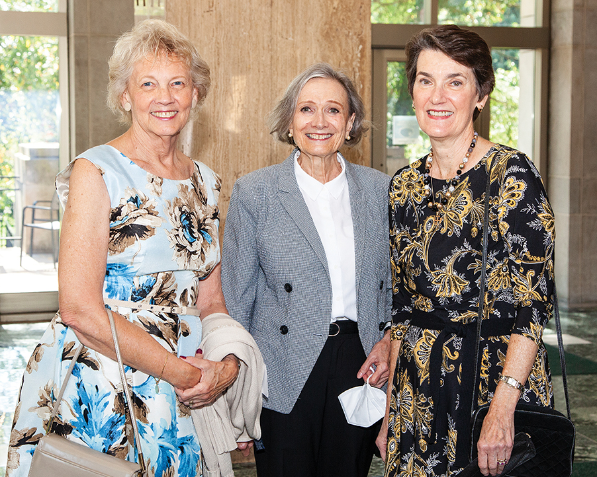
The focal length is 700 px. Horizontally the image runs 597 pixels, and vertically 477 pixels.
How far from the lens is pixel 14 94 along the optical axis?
7696mm

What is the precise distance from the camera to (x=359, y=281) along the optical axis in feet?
7.86

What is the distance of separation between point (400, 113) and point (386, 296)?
6268 mm

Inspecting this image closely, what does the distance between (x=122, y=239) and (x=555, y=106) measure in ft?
25.4

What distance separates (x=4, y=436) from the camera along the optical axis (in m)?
4.27

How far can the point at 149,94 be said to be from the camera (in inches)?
80.7

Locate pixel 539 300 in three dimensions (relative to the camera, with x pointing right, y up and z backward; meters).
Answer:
(0.64, -0.17, -1.86)

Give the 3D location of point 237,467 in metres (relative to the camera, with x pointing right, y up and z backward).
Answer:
(-0.33, -1.25, -3.82)

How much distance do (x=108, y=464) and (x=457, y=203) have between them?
117 centimetres

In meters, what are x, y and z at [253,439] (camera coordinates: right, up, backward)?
(-0.16, -0.69, -2.40)

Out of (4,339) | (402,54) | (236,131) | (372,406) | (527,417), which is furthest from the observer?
(402,54)

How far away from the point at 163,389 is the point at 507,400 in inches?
37.3

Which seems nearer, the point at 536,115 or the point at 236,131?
the point at 236,131

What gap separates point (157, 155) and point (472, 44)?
993 mm

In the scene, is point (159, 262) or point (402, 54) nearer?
point (159, 262)

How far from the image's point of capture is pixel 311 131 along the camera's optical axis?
2.49m

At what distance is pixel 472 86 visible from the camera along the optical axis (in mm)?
2074

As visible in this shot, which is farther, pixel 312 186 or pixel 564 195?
pixel 564 195

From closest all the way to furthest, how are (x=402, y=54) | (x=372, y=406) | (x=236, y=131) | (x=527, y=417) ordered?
1. (x=527, y=417)
2. (x=372, y=406)
3. (x=236, y=131)
4. (x=402, y=54)

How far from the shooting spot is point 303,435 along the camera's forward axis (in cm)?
241

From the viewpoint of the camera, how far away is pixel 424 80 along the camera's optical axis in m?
2.10

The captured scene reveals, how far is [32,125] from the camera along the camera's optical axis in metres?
7.79

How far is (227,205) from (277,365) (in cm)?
146
